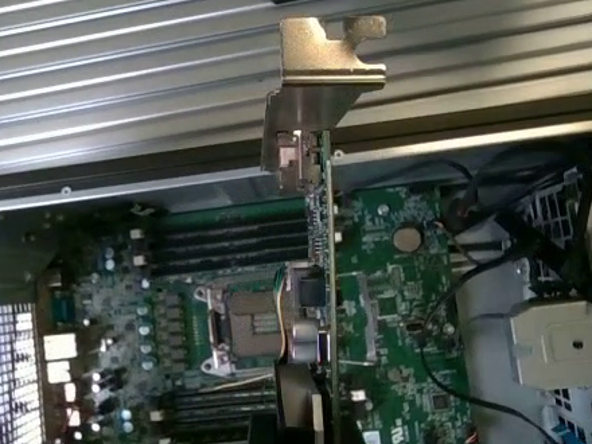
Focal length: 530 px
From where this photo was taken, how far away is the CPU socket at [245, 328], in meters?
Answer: Approximately 0.396 m.
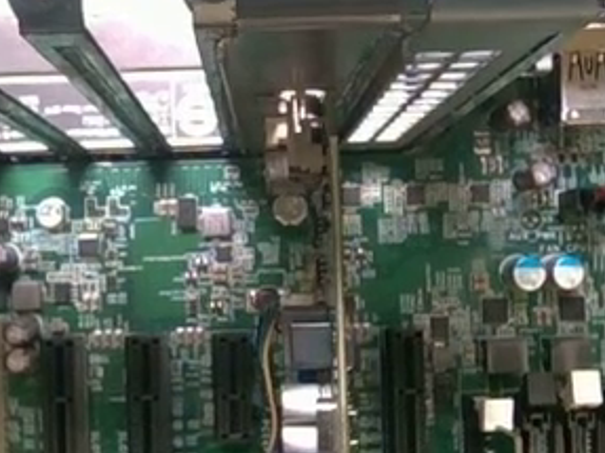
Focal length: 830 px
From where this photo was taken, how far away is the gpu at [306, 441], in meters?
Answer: Approximately 0.143 m.
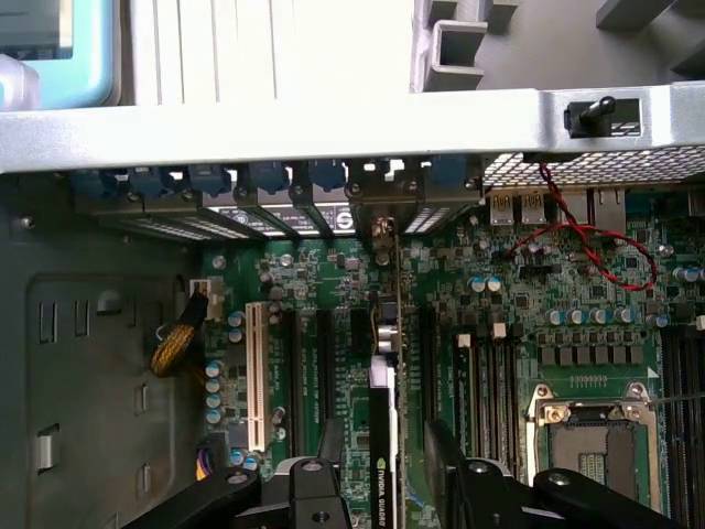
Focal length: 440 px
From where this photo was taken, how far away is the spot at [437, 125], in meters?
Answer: Approximately 0.114 m.
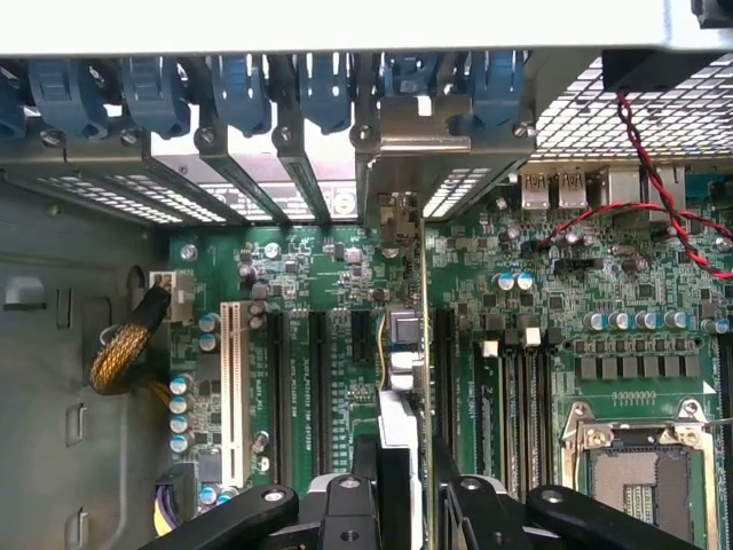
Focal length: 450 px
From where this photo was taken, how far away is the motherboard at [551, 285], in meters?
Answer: Approximately 0.226 m.
